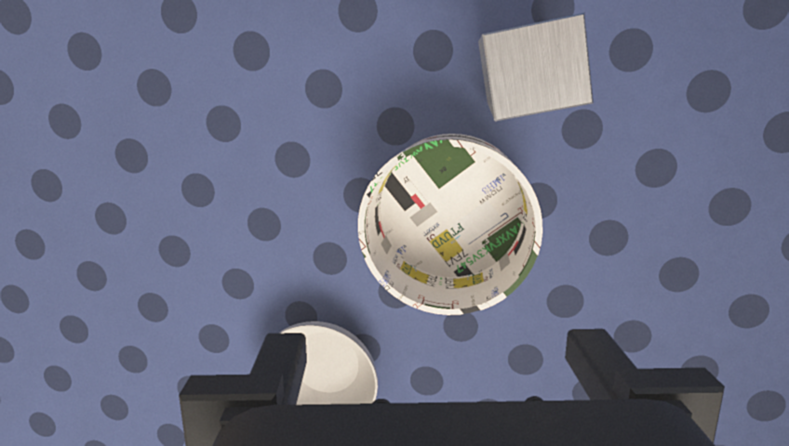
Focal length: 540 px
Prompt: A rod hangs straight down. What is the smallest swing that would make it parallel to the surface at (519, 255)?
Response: 4 deg.

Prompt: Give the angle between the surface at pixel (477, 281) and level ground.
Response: 86 deg.

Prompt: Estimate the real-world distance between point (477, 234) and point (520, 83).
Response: 15.1 cm.

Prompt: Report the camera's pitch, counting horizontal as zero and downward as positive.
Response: 72 deg.

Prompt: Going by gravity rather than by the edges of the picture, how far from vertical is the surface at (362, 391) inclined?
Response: 46 deg.

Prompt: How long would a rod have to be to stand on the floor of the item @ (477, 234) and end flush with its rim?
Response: 4.7 cm.

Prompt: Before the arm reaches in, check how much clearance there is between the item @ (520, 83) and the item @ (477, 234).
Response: 2.1 cm.

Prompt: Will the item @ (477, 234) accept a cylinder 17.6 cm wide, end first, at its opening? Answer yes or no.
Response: No.

